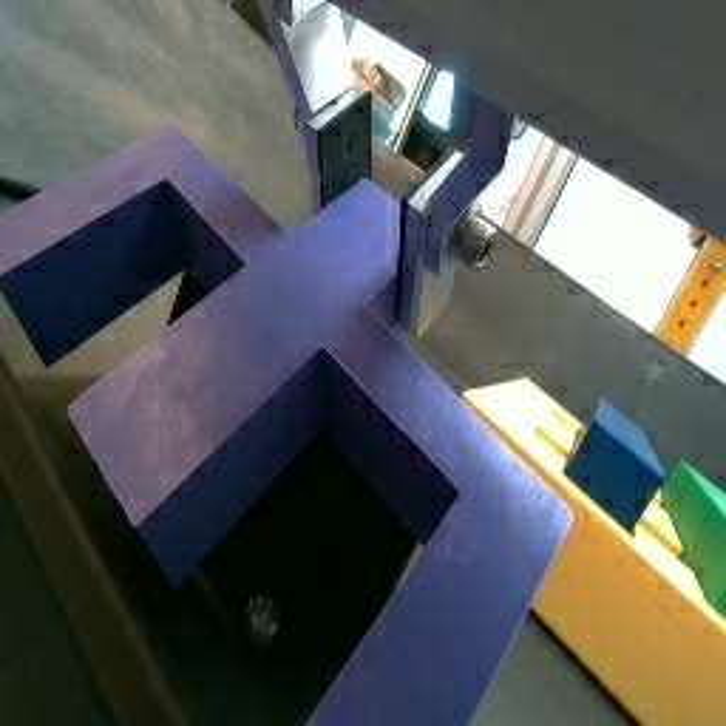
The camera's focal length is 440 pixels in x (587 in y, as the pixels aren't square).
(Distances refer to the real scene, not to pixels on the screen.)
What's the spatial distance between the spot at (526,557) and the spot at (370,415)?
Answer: ~0.057 m
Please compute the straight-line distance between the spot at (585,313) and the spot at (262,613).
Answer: ~0.487 m
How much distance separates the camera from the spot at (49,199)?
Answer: ~0.181 m
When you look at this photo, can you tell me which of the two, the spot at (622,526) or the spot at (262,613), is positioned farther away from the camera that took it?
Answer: the spot at (622,526)
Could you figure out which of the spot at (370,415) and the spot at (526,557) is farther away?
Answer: the spot at (370,415)
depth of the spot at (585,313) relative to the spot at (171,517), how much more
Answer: ~0.373 m
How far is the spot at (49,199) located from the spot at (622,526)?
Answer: ~0.288 m
